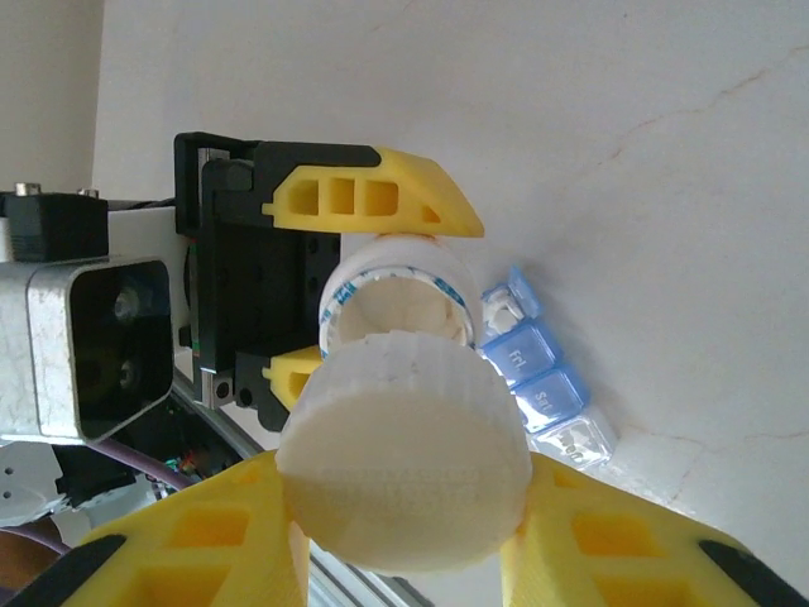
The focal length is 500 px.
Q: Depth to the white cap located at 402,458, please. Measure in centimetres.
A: About 7 centimetres from the camera.
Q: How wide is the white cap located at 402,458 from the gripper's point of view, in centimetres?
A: It measures about 4 centimetres.
